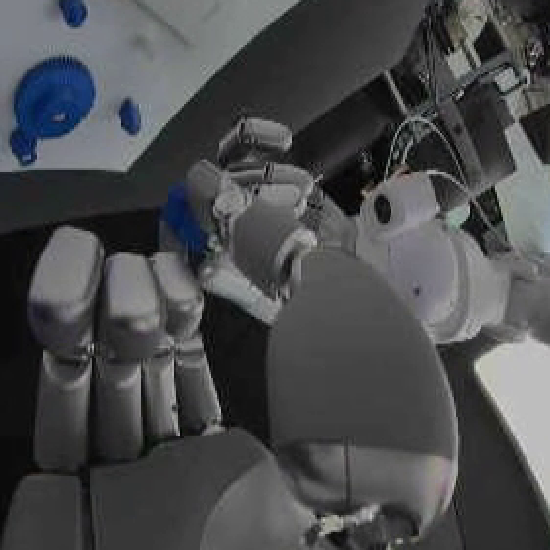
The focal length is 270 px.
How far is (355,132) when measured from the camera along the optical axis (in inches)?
52.67

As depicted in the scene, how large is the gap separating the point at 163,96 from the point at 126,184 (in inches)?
6.64

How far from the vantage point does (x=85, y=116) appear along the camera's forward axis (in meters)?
0.150

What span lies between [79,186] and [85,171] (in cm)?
2.9

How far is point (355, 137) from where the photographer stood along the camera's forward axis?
1352 mm

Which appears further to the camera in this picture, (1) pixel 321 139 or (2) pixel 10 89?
(1) pixel 321 139

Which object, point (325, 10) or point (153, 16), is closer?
point (153, 16)

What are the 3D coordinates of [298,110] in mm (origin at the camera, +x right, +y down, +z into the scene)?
(55, -264, 498)

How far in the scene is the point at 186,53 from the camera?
0.192 m

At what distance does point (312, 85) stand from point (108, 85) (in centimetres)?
35.7

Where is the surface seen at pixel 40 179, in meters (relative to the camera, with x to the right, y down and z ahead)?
(-0.239, -0.084, 0.194)

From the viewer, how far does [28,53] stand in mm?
89

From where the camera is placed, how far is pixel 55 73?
0.353ft

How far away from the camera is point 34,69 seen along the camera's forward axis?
100 mm

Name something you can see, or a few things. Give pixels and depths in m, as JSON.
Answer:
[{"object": "blue gear", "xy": [51, 102], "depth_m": 0.116}]

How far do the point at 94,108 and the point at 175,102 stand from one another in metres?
0.094

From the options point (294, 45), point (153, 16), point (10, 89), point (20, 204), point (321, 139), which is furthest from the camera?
point (321, 139)

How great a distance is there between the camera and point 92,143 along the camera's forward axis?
20.7 cm
